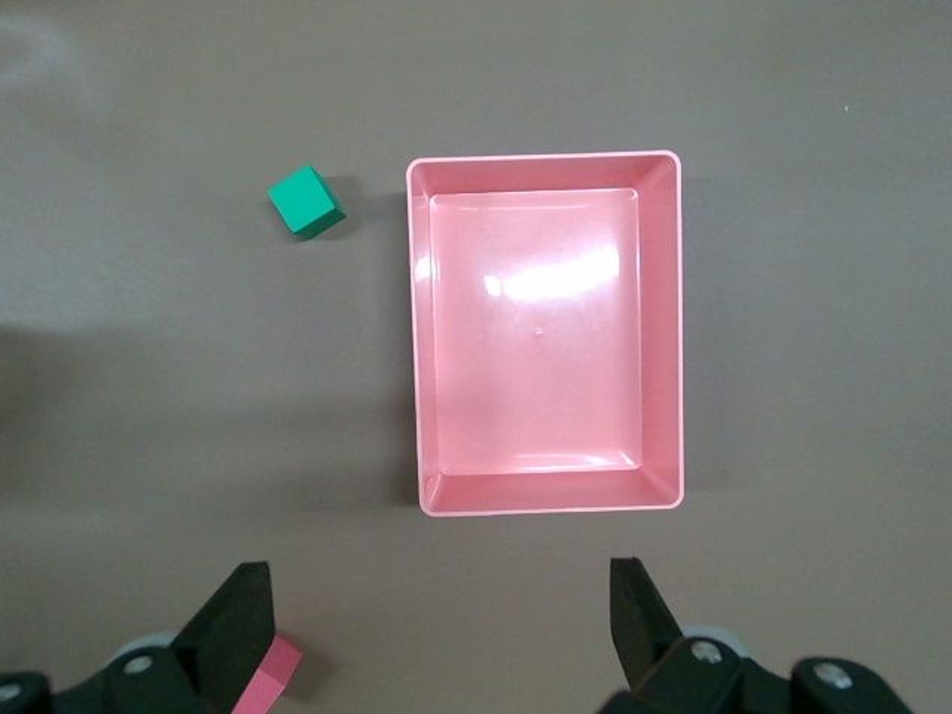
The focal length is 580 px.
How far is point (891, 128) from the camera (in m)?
0.589
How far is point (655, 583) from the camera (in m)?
0.631
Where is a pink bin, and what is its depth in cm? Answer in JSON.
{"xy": [545, 499], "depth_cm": 55.2}
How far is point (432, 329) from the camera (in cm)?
60.3
